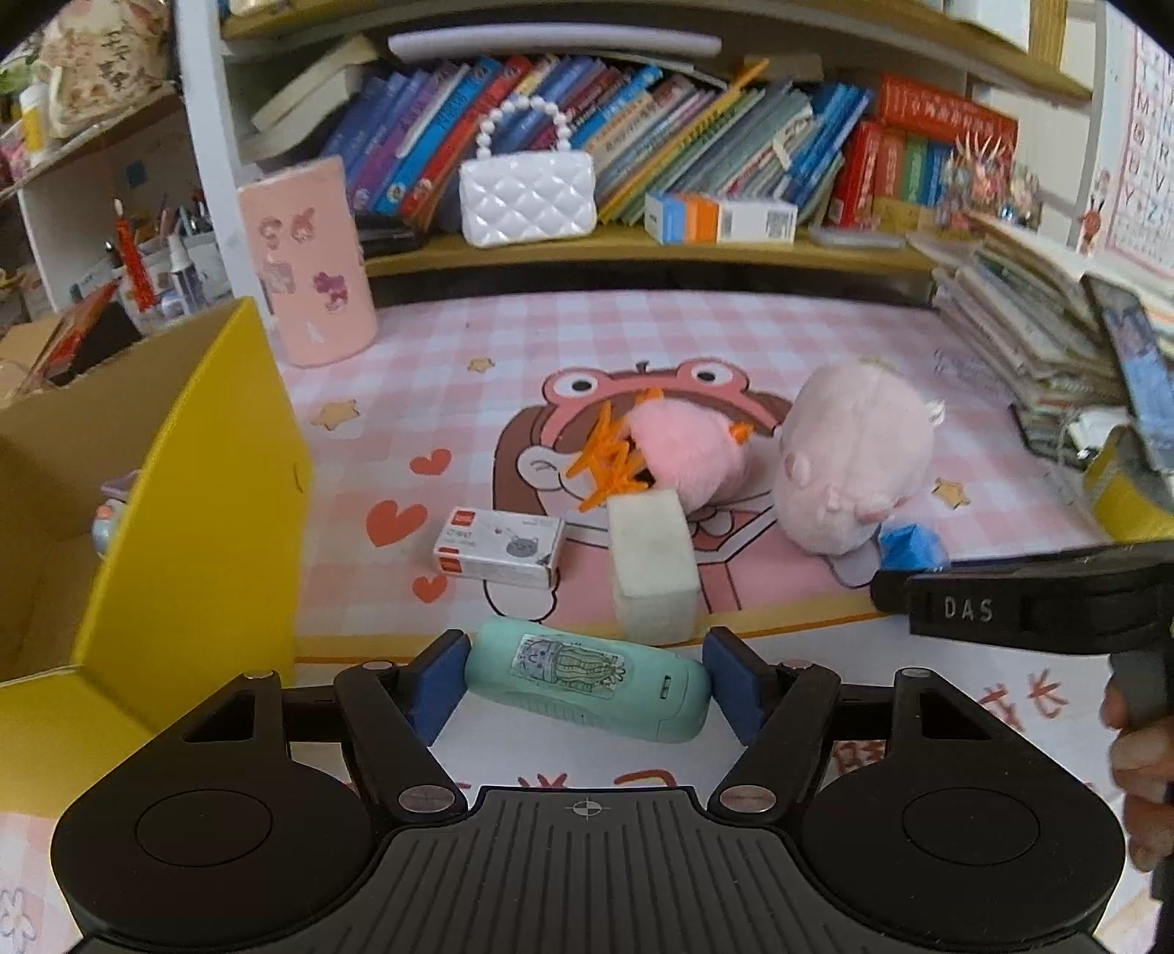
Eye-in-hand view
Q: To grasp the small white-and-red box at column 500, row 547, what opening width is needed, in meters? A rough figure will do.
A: 0.03
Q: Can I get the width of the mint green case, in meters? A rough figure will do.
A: 0.02
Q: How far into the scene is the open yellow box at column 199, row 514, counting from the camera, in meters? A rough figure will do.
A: 0.15
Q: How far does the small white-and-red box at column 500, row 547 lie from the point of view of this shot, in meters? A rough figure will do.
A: 0.23
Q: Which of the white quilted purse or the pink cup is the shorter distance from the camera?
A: pink cup
